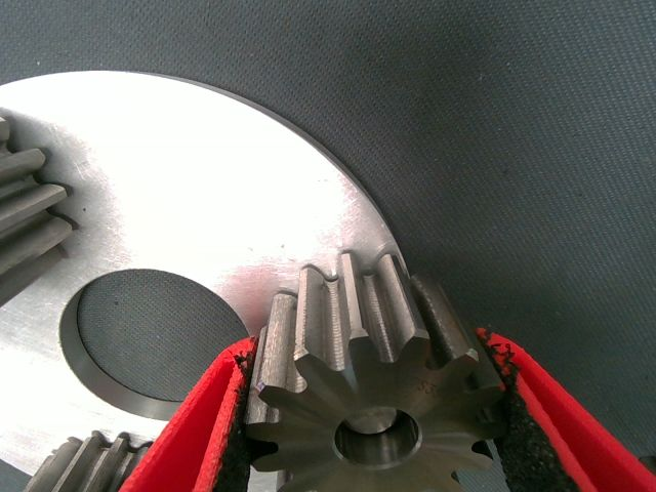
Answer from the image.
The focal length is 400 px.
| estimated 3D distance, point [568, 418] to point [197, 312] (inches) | 3.5 |
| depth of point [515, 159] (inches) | 3.7 |
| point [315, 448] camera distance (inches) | 2.9 |
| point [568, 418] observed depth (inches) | 2.6 |
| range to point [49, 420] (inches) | 4.4 |
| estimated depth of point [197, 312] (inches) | 4.2 |
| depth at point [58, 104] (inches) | 3.0 |
